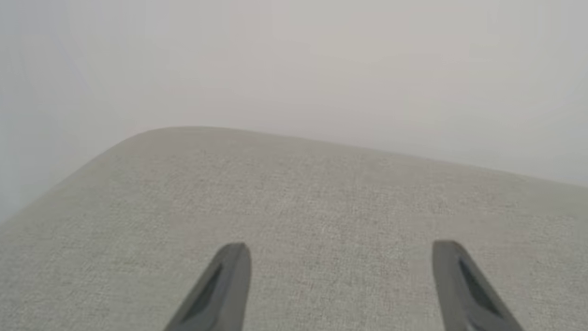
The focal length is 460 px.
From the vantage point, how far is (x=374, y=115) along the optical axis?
66.3cm

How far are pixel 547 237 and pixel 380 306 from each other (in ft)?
0.497

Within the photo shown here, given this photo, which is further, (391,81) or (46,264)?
(391,81)

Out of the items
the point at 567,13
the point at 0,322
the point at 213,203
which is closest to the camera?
the point at 0,322

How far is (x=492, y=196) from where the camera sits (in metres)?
0.386

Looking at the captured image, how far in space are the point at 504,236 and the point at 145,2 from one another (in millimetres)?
565

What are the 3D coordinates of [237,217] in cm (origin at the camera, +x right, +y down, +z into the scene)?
(-4.4, 4.1, 36.9)

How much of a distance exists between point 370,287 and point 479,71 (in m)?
0.424

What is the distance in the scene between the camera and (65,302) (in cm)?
28.8

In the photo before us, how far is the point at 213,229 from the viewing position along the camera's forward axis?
0.354 m

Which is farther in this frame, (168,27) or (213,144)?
(168,27)

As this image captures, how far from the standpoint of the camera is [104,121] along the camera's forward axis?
765 millimetres

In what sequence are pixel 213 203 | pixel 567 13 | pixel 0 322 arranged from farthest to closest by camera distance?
pixel 567 13, pixel 213 203, pixel 0 322

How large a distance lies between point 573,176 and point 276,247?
0.523m

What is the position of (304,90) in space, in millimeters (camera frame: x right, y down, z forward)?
(15, -107, 670)

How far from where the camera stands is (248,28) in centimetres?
65.1

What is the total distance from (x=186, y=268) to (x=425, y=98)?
44.3 cm

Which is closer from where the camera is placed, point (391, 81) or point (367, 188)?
point (367, 188)

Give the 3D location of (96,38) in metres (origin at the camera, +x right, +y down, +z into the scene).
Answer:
(-0.285, -0.183, 0.708)

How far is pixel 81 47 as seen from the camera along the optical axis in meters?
0.719

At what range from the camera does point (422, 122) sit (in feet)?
2.141

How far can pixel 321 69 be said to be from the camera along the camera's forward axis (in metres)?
0.652

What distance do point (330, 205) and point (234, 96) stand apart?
36.1cm
